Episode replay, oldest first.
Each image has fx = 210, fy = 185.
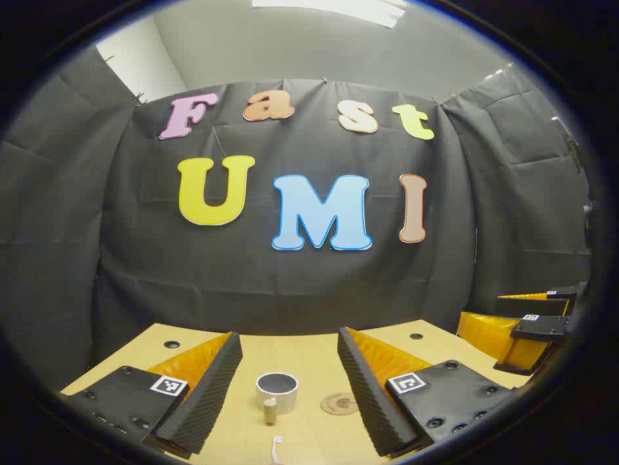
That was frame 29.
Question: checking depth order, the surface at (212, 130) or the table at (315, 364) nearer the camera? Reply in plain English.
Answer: Between the surface at (212, 130) and the table at (315, 364), the lens is nearest to the table at (315, 364).

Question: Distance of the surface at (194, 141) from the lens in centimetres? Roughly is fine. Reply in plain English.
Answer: Relative to the camera, the surface at (194, 141) sits at a depth of 63 cm.

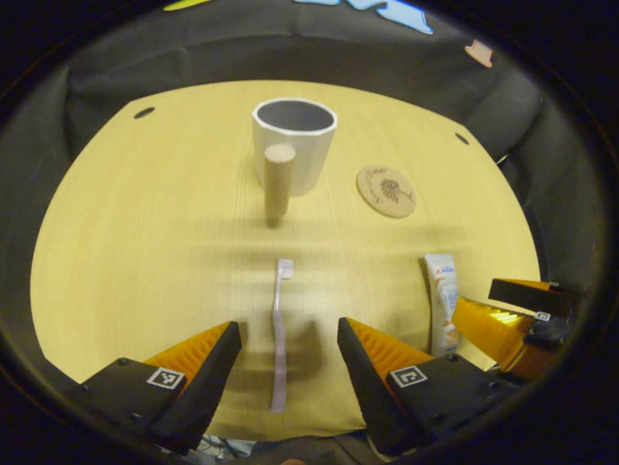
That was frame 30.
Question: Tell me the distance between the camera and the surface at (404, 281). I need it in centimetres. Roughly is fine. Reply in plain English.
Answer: The surface at (404, 281) appears at a camera distance of 22 cm.

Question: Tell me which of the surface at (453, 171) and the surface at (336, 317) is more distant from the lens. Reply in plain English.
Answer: Ranking the surface at (453, 171) and the surface at (336, 317) by depth, the farther comes out as the surface at (453, 171).

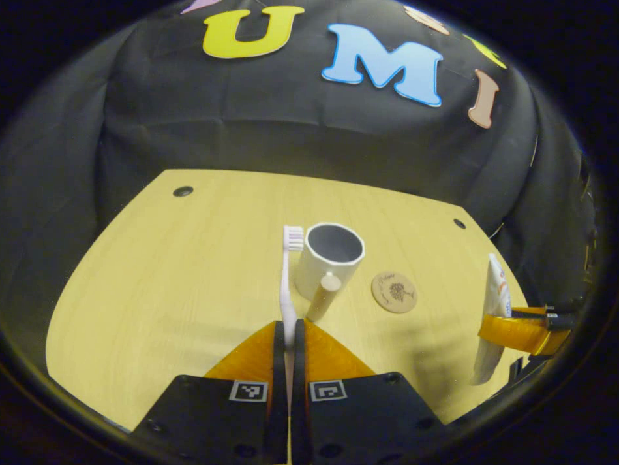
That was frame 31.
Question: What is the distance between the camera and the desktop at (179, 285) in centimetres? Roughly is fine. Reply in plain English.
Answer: The camera is separated from the desktop at (179, 285) by 27 cm.

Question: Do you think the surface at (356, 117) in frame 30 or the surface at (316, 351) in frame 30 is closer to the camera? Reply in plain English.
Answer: Between the surface at (356, 117) in frame 30 and the surface at (316, 351) in frame 30, the one more in the foreground is the surface at (316, 351) in frame 30.

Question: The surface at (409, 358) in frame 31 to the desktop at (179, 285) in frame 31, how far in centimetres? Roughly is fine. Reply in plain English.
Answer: The surface at (409, 358) in frame 31 and the desktop at (179, 285) in frame 31 sit about 39 cm from each other.

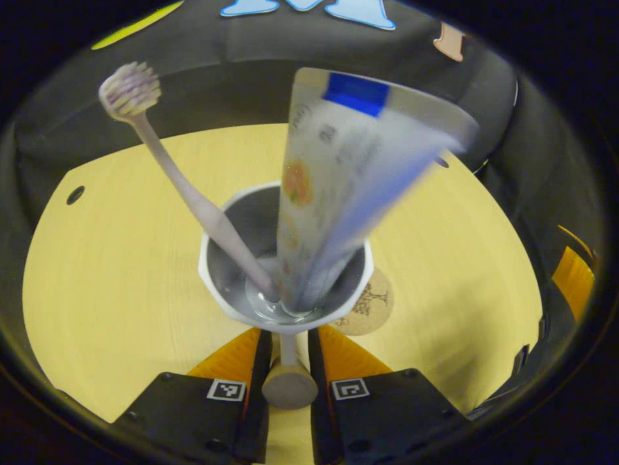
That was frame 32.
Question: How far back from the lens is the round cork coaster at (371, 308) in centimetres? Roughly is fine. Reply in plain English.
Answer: As far as I can tell, the round cork coaster at (371, 308) is 22 cm from the camera.

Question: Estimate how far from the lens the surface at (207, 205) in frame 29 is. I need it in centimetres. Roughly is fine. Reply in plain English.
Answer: The surface at (207, 205) in frame 29 sits 63 cm from the camera.

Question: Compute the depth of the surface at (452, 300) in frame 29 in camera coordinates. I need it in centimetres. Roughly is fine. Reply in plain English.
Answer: From where the picture was taken, the surface at (452, 300) in frame 29 is about 62 cm away.

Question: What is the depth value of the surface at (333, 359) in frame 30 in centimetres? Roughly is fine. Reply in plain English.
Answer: The depth of the surface at (333, 359) in frame 30 is 17 cm.

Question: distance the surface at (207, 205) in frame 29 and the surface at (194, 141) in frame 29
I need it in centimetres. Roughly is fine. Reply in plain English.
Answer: Taking depth into account, the surface at (207, 205) in frame 29 and the surface at (194, 141) in frame 29 are 30 cm apart.

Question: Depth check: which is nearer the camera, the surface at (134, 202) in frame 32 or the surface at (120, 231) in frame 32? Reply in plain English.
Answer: Comparing how far the surface at (134, 202) in frame 32 and the surface at (120, 231) in frame 32 are from the camera, the nearer is the surface at (120, 231) in frame 32.

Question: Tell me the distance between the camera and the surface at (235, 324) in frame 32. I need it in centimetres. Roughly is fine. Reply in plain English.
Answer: Seen from the camera, the surface at (235, 324) in frame 32 lies at a depth of 19 cm.

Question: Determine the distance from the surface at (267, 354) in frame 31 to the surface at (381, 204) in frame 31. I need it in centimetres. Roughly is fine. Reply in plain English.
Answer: The vector from the surface at (267, 354) in frame 31 to the surface at (381, 204) in frame 31 has a length of 60 cm.

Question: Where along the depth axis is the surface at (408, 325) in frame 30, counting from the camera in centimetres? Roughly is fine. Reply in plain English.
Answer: The camera is separated from the surface at (408, 325) in frame 30 by 20 cm.

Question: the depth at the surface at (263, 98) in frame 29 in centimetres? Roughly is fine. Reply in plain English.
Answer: Seen from the camera, the surface at (263, 98) in frame 29 lies at a depth of 65 cm.

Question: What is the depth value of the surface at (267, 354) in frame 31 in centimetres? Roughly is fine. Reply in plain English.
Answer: Along the camera's viewing axis, the surface at (267, 354) in frame 31 is 9 cm out.

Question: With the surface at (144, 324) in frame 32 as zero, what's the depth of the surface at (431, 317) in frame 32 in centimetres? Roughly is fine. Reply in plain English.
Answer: Subtracting the depth of the surface at (144, 324) in frame 32 from that of the surface at (431, 317) in frame 32 gives 7 cm.

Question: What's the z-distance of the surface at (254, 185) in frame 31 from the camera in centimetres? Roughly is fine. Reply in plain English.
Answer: The depth of the surface at (254, 185) in frame 31 is 57 cm.

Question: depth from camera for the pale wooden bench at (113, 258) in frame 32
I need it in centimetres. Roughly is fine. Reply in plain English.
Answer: The scene depth at the pale wooden bench at (113, 258) in frame 32 is 19 cm.

